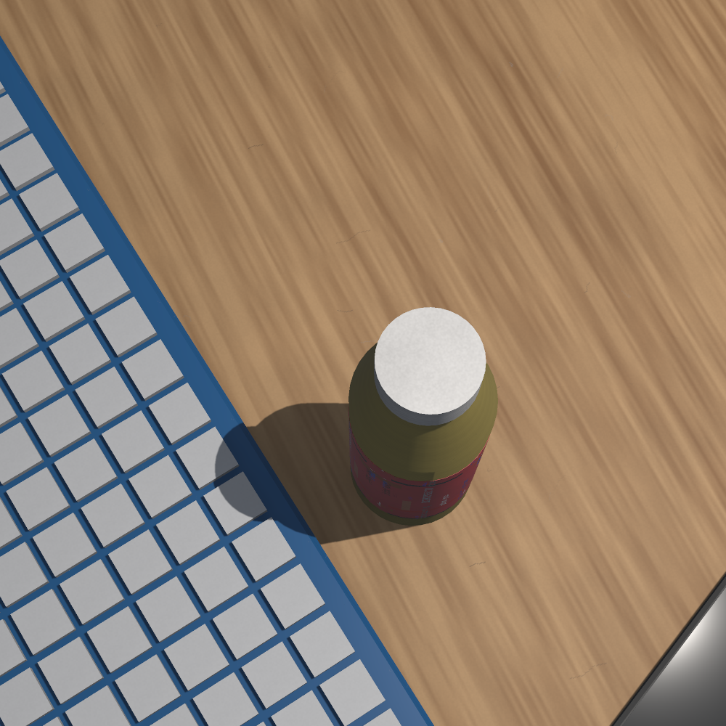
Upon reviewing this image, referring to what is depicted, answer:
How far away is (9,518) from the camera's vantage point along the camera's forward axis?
0.492 metres

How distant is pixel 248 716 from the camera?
474 millimetres

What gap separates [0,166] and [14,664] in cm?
18.3

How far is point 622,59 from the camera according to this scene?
559 mm

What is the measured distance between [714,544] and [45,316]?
0.829 ft

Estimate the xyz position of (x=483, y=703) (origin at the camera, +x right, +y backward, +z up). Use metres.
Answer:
(0.042, -0.492, -0.117)

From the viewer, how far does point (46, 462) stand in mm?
500

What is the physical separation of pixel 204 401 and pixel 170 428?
16 millimetres

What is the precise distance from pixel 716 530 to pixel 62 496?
0.758ft

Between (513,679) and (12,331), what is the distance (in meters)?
0.216

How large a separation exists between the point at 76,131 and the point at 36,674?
0.677ft

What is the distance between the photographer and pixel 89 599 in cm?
48.4

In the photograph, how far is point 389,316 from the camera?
530 mm

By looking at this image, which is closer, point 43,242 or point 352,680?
point 352,680

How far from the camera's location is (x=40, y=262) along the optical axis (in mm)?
517

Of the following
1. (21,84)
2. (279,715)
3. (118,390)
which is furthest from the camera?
(21,84)

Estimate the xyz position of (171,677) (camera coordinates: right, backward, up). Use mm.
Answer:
(-64, -480, -106)

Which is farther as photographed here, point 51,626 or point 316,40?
point 316,40

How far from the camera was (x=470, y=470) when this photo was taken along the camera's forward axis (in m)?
0.447

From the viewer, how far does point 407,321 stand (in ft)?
1.266

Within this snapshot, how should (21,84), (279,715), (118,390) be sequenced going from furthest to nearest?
(21,84) > (118,390) > (279,715)

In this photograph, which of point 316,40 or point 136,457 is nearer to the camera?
point 136,457

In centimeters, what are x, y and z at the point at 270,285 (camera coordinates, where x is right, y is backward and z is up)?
(-3.5, -53.3, 2.9)
